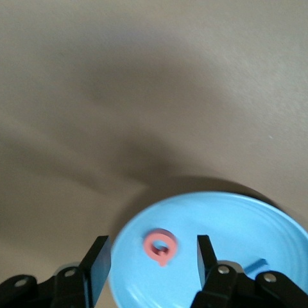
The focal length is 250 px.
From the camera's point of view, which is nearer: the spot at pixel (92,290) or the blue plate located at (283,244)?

spot at pixel (92,290)

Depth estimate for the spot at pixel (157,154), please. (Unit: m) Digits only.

0.221

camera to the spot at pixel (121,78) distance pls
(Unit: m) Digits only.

0.206

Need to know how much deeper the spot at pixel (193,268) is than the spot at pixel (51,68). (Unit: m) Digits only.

0.033

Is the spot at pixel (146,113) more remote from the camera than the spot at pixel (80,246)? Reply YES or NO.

NO

